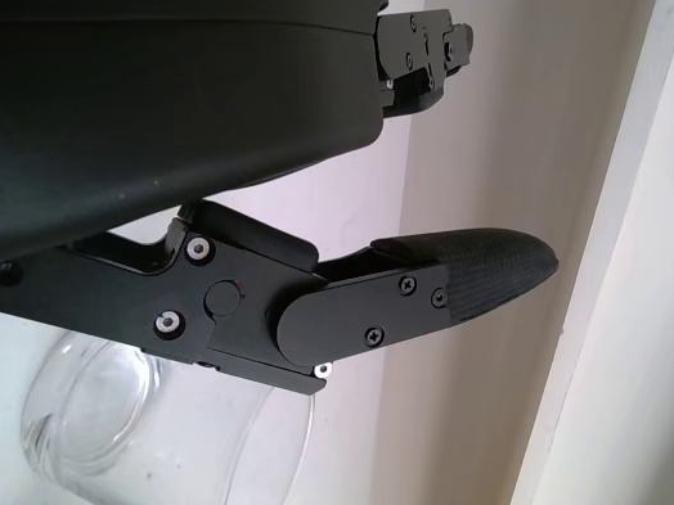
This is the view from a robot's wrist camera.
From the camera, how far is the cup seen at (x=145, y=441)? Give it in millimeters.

About 136 mm

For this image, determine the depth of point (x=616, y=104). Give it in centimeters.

About 20.1 cm

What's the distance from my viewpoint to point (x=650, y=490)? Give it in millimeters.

About 249 mm

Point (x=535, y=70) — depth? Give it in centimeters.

About 22.2 cm

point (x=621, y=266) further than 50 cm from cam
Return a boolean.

False

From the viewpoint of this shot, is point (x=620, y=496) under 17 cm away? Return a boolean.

False

